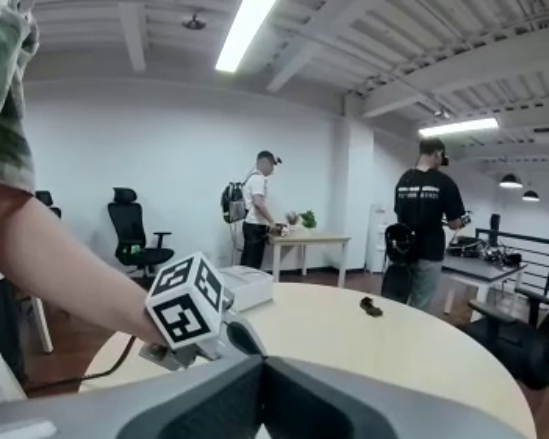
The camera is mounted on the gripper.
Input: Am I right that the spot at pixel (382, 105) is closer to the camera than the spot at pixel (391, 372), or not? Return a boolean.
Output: False
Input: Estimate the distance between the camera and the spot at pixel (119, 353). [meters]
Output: Approximately 0.42 metres.
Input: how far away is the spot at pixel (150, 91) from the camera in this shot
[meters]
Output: Approximately 2.56 metres.
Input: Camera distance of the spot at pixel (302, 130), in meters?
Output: Approximately 3.46 metres.
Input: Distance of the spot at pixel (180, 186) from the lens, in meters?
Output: Approximately 2.84 metres.
